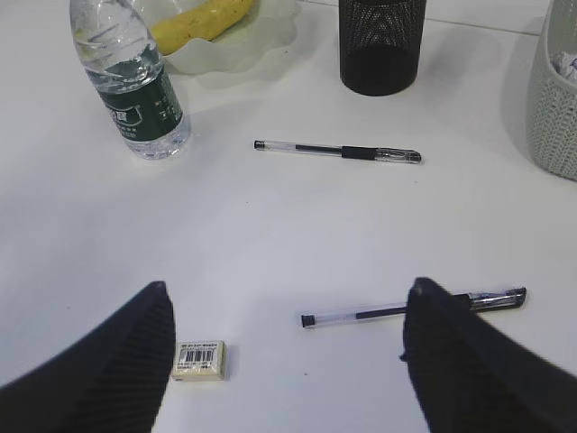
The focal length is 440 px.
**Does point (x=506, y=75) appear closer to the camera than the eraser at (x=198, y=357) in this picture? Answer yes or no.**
No

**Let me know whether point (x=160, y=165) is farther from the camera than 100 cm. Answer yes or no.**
No

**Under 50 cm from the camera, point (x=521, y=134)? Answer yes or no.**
Yes

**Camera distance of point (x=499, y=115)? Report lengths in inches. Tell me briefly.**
The range from the camera to point (x=499, y=115) is 16.2 in.

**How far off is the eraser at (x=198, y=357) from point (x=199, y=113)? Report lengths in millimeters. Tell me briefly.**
Measured in 3D, the distance from point (x=199, y=113) to the eraser at (x=198, y=357) is 263 mm.

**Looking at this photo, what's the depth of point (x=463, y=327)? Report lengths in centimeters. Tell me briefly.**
The distance from the camera to point (x=463, y=327) is 9.1 cm.

